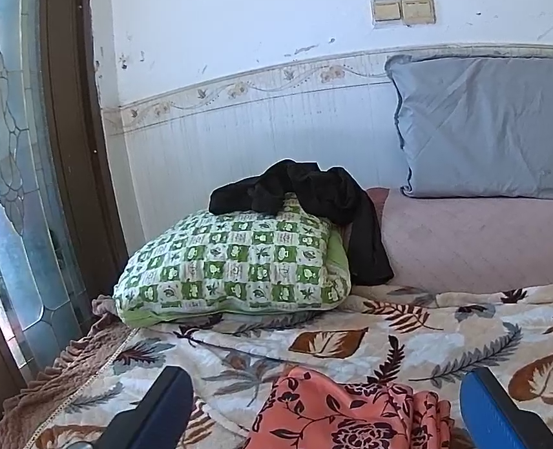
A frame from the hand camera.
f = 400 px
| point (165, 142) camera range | 133 centimeters. |
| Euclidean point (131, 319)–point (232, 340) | 25 centimeters. |
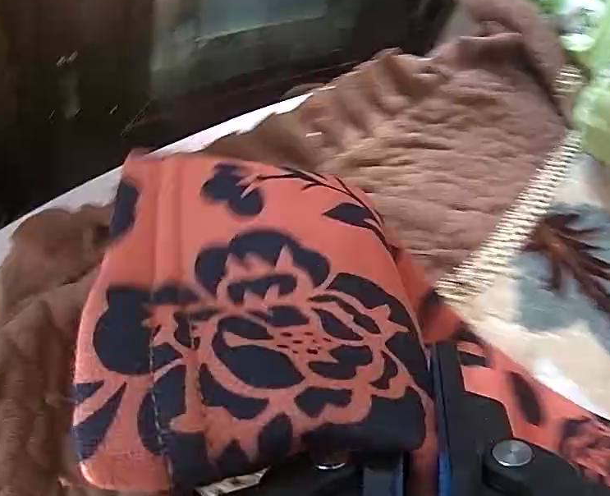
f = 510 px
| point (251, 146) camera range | 24 centimeters. |
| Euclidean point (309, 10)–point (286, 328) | 71 centimeters. |
